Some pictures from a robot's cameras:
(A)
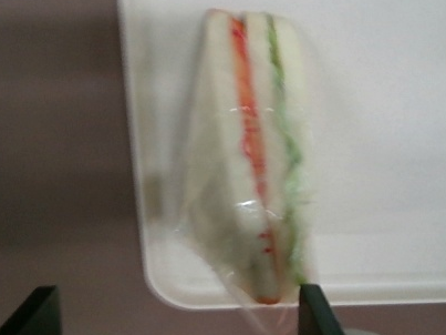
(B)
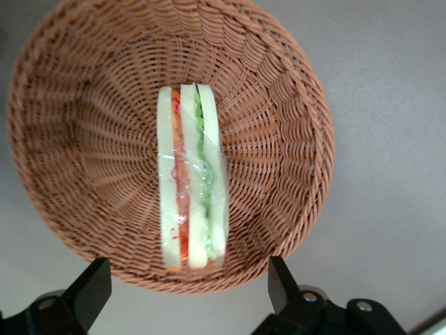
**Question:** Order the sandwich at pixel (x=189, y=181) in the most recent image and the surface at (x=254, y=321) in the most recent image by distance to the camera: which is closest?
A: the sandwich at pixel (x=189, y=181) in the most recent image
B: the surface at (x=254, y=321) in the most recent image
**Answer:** A

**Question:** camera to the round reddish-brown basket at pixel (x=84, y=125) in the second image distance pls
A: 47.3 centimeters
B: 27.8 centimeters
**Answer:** B

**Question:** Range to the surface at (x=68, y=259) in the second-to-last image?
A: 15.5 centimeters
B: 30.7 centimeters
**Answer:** B

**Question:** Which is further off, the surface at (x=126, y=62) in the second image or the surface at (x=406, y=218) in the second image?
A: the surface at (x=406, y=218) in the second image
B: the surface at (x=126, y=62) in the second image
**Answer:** A

